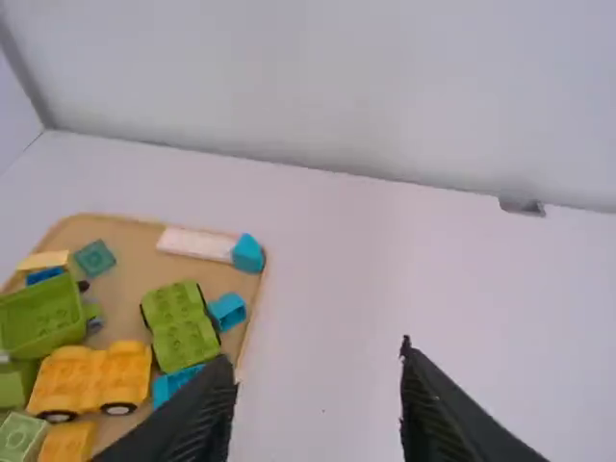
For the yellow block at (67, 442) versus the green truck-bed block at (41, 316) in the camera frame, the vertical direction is down.
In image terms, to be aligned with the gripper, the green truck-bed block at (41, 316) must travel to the right.
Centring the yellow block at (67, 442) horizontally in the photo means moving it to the right.
